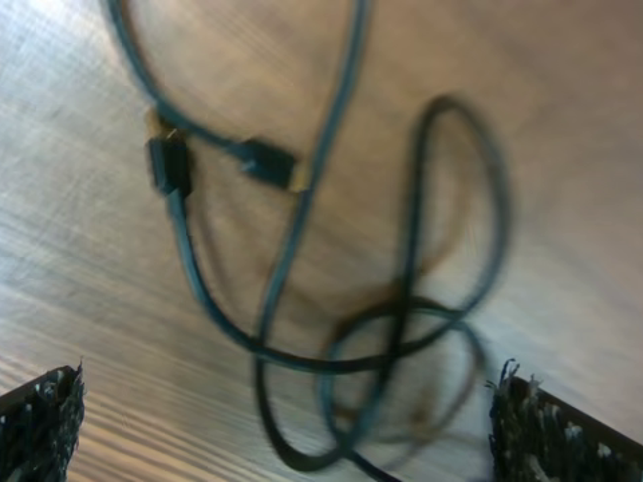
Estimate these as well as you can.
Does the camera see the spot at (383,334) from a shorter distance than the spot at (192,118)? Answer: no
Out of the spot at (423,335) and the spot at (35,237), which one is the farther away? Answer: the spot at (423,335)
Find the depth of the spot at (34,284). Round it. Spell it out. Answer: seventeen centimetres
What's the camera's distance to the spot at (470,208)? Round it. Spell it out. Answer: twenty centimetres
How far does the spot at (34,284) sit from the spot at (192,118)? Round it. Spell it out. Answer: nine centimetres
